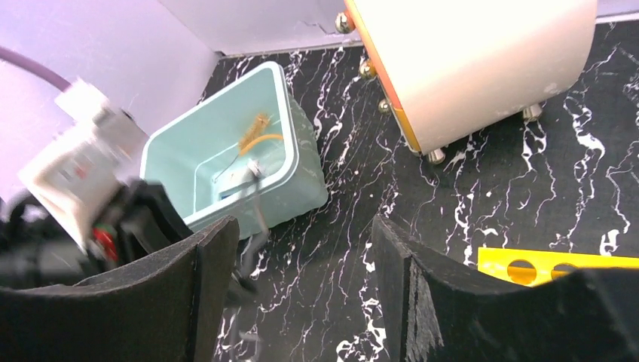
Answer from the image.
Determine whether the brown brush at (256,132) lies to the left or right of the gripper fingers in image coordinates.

left

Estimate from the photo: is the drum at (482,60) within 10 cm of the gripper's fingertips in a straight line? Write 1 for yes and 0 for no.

0

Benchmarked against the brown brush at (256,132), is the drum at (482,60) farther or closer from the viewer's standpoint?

closer

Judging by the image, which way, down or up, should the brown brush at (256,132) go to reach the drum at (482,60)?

up

